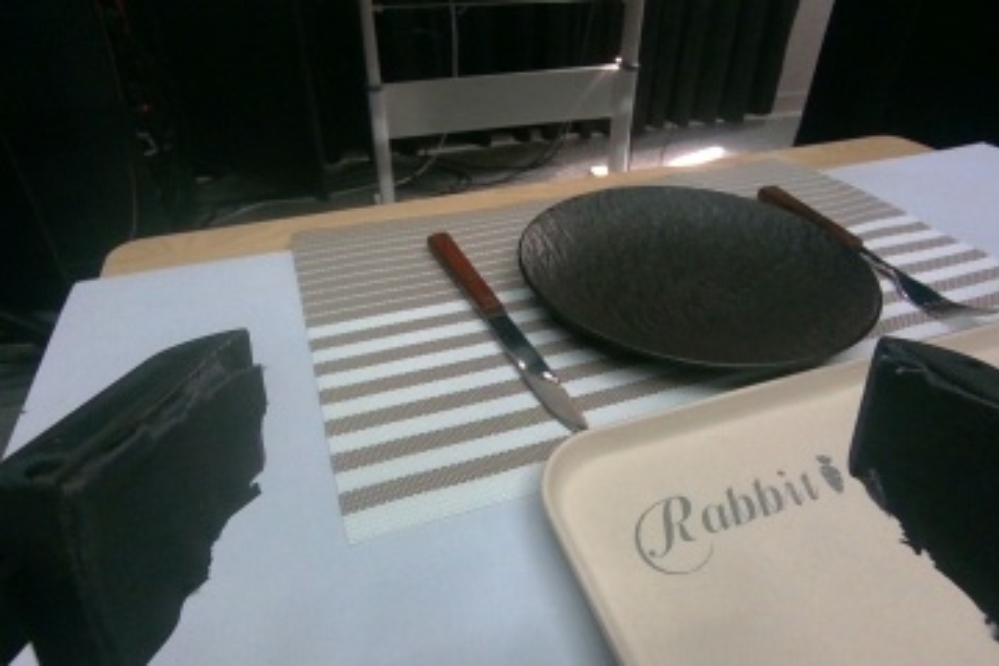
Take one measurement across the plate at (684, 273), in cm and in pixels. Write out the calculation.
True size ≈ 20.3 cm
Edge pixels: (519, 244), (877, 309)
Apparent size = √((877 − 519)² + (309 − 244)²) = 364 px
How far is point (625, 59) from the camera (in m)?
1.759
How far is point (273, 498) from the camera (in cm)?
24.8
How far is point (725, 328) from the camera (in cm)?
32.8
